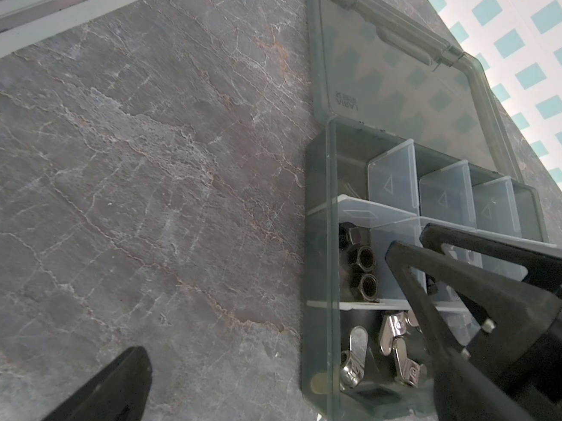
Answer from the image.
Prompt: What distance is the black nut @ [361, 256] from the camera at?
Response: about 257 mm

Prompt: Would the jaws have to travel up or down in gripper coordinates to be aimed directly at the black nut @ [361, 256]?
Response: down

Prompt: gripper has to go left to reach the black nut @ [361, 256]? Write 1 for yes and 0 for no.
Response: 0

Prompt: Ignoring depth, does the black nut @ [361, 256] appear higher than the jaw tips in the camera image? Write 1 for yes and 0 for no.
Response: 1

